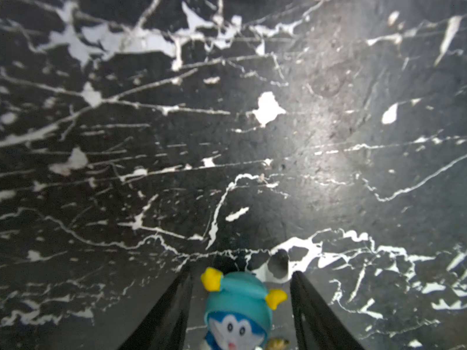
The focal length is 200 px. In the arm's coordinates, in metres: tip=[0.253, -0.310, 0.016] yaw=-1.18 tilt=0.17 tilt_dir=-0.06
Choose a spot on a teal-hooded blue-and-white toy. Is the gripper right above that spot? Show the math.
Teal-hooded blue-and-white toy: pixel (242, 304)
Where the gripper would land: (243, 281)
Offset right in the picture ~ -0.001 m
Offset up in the picture ~ 0.007 m (measured parallel to the ground, though from here the point appears below the landing spot)
Picture right, in the arm's axes = (cos(yaw), sin(yaw)) = (cos(-1.18), sin(-1.18)) = (0.381, -0.925)
Picture up, in the arm's axes = (-sin(yaw), cos(yaw)) = (0.925, 0.381)
Move = offset right * picture right + offset up * picture up = -0.001 * (0.381, -0.925) + 0.007 * (0.925, 0.381) = (0.006, 0.004) m
Goal = tip + move = (0.253, -0.310) + (0.006, 0.004) = (0.259, -0.306) m
Distance to move = sqrt(0.006**2 + 0.004**2) = 0.007 m
Lined up (within 0.02 m)? 0.007 < 0.02, so yes
